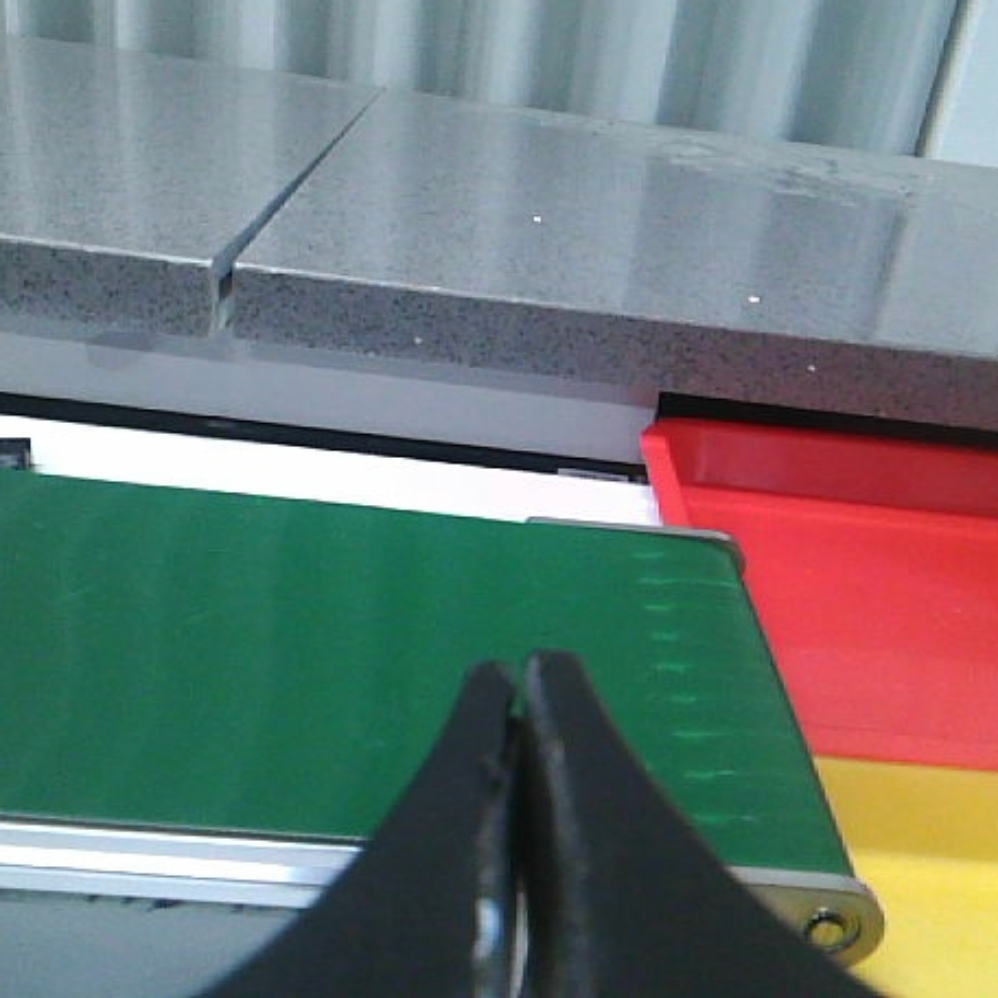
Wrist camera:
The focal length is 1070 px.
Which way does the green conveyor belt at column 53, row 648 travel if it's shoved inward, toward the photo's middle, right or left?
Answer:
right
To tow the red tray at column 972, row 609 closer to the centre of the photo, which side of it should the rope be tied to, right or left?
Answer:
left
